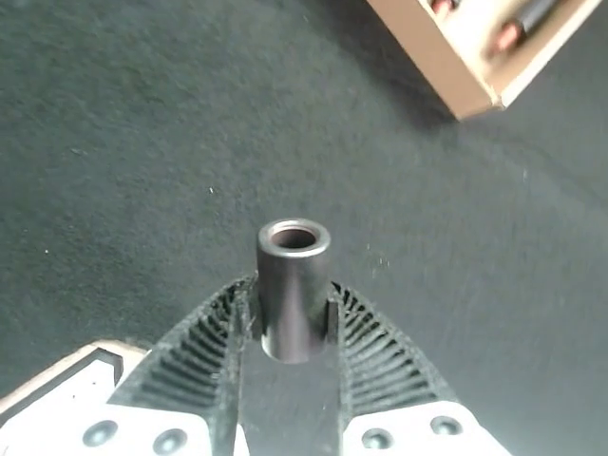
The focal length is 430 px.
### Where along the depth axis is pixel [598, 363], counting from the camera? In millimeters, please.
320 millimeters

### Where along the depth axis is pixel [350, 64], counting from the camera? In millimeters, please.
264 millimeters

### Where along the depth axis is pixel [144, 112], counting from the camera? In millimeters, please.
230 millimeters

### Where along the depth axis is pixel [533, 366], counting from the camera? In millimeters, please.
303 millimeters

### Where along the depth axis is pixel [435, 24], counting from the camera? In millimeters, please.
232 millimeters

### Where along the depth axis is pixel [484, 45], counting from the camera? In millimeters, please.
281 millimeters

